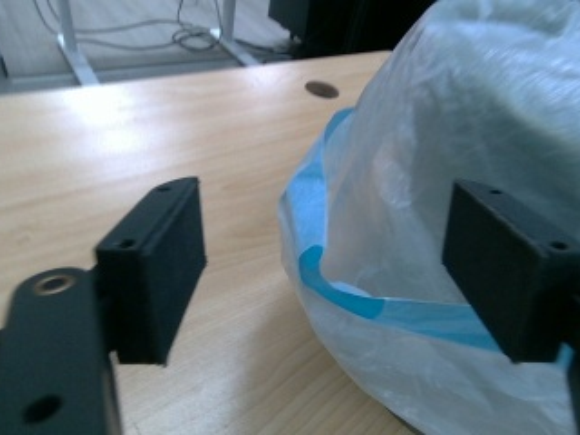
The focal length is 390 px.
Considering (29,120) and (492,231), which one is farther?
(29,120)

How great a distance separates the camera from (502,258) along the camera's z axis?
83 mm

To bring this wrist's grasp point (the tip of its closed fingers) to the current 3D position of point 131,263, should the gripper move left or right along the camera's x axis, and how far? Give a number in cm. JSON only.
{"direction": "left", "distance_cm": 3.7}

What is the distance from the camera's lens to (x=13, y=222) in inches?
11.60

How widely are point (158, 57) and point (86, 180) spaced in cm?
173.2

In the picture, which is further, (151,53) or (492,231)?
(151,53)

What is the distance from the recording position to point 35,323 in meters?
0.065

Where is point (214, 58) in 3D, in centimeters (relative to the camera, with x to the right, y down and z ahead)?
(-36.8, -78.0, 194.1)

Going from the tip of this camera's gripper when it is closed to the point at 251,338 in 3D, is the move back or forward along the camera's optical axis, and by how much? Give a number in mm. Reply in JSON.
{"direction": "forward", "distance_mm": 155}

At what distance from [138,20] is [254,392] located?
229.5 centimetres

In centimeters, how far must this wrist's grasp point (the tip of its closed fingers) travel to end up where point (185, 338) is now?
18.5

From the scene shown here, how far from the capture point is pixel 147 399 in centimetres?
22.5

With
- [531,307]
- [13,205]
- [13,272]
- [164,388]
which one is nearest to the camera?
[531,307]

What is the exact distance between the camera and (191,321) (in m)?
0.264

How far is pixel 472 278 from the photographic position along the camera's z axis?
96 mm

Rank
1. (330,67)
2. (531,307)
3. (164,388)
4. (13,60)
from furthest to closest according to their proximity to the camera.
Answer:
(13,60), (330,67), (164,388), (531,307)

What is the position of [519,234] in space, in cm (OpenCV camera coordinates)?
(4.6, 0.3, 7.7)

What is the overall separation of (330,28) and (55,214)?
69.36 inches

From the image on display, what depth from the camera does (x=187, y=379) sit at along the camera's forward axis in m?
0.236

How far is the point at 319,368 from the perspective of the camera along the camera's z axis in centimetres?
25.6

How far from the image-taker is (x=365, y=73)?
2.012 ft

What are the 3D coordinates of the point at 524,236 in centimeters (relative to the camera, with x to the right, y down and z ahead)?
(4.6, 0.4, 7.6)

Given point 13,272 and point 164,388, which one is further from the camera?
point 13,272

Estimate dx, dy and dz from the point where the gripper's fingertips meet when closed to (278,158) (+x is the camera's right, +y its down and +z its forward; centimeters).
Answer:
(-2.0, -5.7, 30.3)

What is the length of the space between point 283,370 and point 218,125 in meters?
0.279

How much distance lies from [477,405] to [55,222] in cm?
30.2

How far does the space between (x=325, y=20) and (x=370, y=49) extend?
0.323 m
